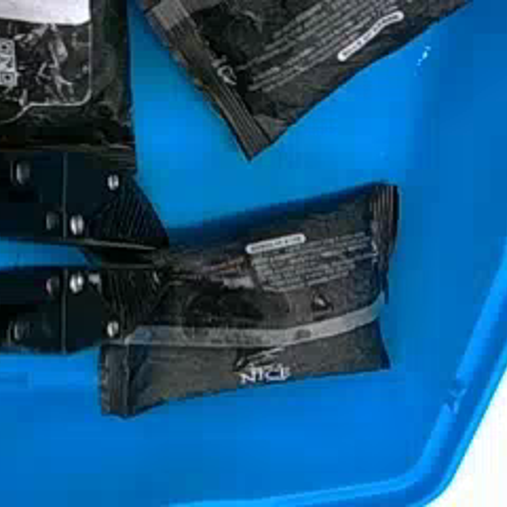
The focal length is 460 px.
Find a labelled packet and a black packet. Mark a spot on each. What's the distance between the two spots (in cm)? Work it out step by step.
Labelled packet: pixel (22, 58), depth ~ 13.1 cm
Black packet: pixel (252, 313), depth ~ 19.9 cm
Offset across the image ~ 10.2 cm
Depth offset = 19.9 - 13.1 = 6.8 cm
Distance = sqrt(offset across the image**2 + depth offset**2) = sqrt(10.2**2 + 6.8**2) = 12.3 cm
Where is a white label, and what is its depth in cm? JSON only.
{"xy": [351, 47], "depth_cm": 14.6}
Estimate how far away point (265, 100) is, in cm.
16.0
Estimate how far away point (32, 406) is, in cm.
21.5
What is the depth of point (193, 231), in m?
0.199
